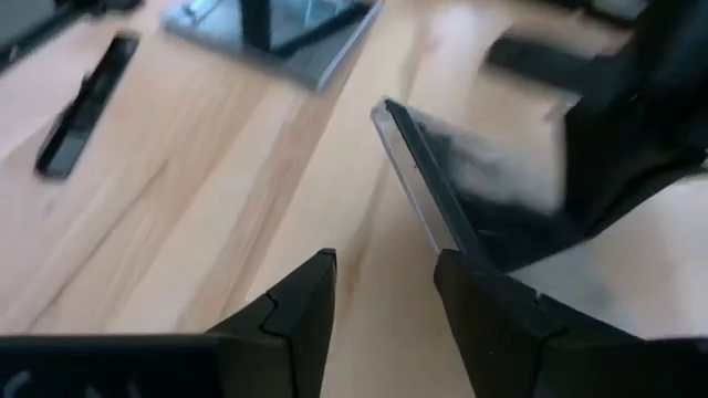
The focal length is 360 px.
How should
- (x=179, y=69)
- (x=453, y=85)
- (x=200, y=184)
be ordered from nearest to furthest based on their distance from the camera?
(x=200, y=184), (x=179, y=69), (x=453, y=85)

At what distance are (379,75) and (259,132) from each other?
0.305 feet

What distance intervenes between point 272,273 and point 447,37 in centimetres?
22.7

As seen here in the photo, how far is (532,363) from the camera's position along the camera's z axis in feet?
0.206

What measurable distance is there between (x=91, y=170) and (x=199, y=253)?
6.2 cm

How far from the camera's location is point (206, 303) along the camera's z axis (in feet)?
0.469

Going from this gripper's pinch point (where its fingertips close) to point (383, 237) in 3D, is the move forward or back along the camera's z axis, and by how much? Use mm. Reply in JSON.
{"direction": "forward", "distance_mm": 69}

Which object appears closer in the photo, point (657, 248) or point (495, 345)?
point (495, 345)

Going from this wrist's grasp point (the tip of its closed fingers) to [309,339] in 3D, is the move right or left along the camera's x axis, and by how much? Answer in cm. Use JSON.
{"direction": "left", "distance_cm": 2.0}

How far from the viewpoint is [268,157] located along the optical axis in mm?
184

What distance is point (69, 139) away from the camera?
0.530ft

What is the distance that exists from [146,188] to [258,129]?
6.1 cm

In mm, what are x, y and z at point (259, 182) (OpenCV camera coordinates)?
(-47, -9, 175)

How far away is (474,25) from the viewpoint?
294mm

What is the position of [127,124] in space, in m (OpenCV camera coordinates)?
(-0.110, -0.037, 0.173)

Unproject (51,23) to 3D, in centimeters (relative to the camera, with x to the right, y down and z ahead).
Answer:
(-16.2, -9.5, 19.1)

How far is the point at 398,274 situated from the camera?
170mm

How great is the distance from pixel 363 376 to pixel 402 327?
0.087 ft

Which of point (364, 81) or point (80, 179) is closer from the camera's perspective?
point (80, 179)

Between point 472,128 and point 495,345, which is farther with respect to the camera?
point 472,128

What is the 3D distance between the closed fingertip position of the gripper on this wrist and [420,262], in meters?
0.071

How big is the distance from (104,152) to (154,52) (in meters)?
0.070

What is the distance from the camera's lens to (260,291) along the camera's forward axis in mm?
151

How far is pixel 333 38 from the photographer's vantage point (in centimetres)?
24.2

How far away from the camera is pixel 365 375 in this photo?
0.145 metres

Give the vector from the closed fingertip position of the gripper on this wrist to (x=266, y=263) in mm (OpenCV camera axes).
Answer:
(-49, 8, 47)

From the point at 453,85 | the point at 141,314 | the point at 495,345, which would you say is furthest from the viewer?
the point at 453,85
